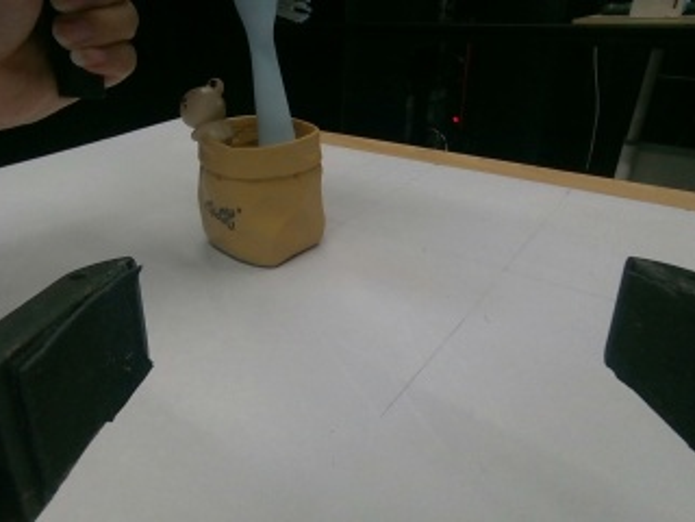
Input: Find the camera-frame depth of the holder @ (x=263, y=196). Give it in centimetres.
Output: About 27.1 cm
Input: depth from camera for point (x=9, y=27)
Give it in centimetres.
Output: About 20.8 cm
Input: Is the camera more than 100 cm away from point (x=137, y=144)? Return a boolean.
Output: False
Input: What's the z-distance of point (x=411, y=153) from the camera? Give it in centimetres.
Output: About 52.8 cm
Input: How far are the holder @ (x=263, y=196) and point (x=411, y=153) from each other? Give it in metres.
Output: About 0.295 m
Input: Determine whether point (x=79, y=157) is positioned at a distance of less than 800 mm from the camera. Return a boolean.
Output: True
